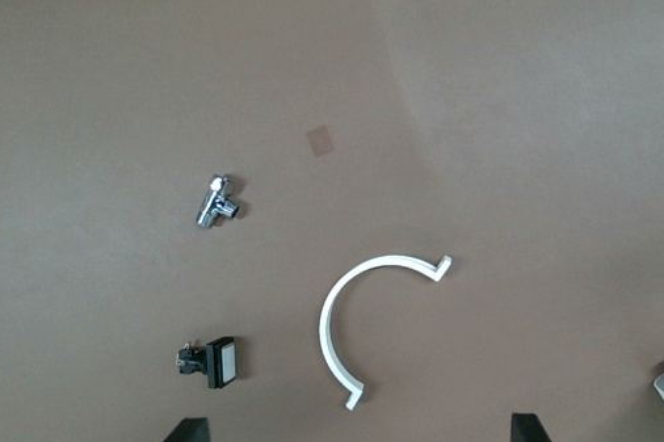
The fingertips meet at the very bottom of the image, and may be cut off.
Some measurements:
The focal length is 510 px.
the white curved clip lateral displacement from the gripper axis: right by 38 millimeters
